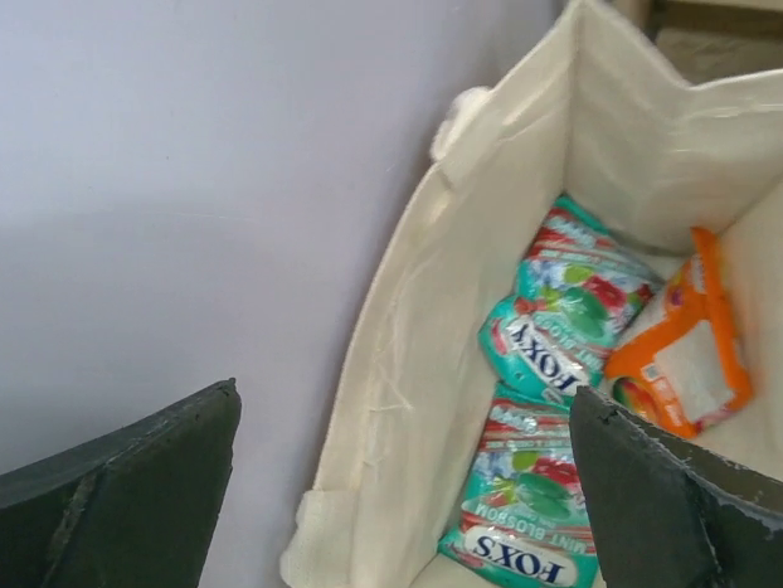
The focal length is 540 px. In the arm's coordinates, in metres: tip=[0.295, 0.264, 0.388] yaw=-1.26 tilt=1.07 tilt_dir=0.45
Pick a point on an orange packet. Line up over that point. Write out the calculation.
Orange packet: pixel (675, 372)
Spot straight below the gripper: (504, 415)
Gap right in the picture: about 0.116 m
Gap up in the picture: about 0.028 m
Picture right, in the arm's axes = (cos(yaw), sin(yaw)) = (cos(-1.26), sin(-1.26)) = (0.306, -0.952)
Picture up, in the arm's axes = (-sin(yaw), cos(yaw)) = (0.952, 0.306)
Move = gap right * picture right + gap up * picture up = 0.116 * (0.306, -0.952) + 0.028 * (0.952, 0.306) = (0.062, -0.102) m
New position = tip + move = (0.295, 0.264) + (0.062, -0.102) = (0.357, 0.162) m
Length of the move = sqrt(0.062^2 + (-0.102)^2) = 0.119 m
Already lined up (within 0.02 m)? 0.119 >= 0.02, so no
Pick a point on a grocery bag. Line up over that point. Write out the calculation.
Grocery bag: pixel (760, 158)
Spot straight below the gripper: (504, 415)
Gap right in the picture: about 0.141 m
Gap up in the picture: about 0.120 m
Picture right, in the arm's axes = (cos(yaw), sin(yaw)) = (cos(-1.26), sin(-1.26)) = (0.306, -0.952)
Picture up, in the arm's axes = (-sin(yaw), cos(yaw)) = (0.952, 0.306)
Move = gap right * picture right + gap up * picture up = 0.141 * (0.306, -0.952) + 0.120 * (0.952, 0.306) = (0.157, -0.098) m
New position = tip + move = (0.295, 0.264) + (0.157, -0.098) = (0.452, 0.166) m
Length of the move = sqrt(0.157^2 + (-0.098)^2) = 0.185 m
Already lined up (within 0.02 m)? 0.185 >= 0.02, so no
